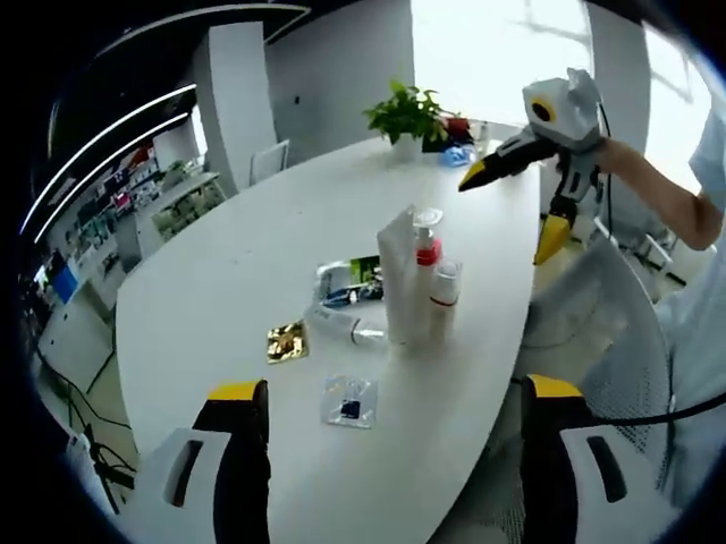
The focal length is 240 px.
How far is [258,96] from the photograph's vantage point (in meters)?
1.776

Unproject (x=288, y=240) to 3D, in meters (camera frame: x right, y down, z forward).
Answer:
(-0.233, -0.091, 0.530)

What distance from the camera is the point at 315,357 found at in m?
0.304

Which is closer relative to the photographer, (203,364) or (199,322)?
(203,364)

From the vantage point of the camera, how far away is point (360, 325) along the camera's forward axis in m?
0.307

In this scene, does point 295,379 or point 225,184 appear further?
point 225,184

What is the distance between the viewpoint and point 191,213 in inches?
110.36

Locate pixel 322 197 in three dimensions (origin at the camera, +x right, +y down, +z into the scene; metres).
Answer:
(-0.204, -0.258, 0.710)

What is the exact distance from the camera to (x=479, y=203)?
0.613 metres

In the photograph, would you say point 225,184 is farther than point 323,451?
Yes

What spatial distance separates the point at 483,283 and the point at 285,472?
39.9 centimetres

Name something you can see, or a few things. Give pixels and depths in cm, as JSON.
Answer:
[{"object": "potted plant", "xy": [411, 113], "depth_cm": 84.7}, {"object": "green-black sachet", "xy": [349, 278], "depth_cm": 41.0}, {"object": "small tube", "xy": [344, 329], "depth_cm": 30.9}, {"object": "small white bottle", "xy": [445, 283], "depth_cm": 23.7}, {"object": "white tube", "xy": [397, 275], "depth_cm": 20.3}, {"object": "gold sachet", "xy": [286, 340], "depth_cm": 32.5}]

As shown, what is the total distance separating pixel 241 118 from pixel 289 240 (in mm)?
2429

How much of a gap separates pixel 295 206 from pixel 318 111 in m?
2.496

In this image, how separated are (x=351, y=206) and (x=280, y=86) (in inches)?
123.16

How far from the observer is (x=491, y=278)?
0.391 m

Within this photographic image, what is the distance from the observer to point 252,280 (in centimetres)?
43.3

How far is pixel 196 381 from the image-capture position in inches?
10.39
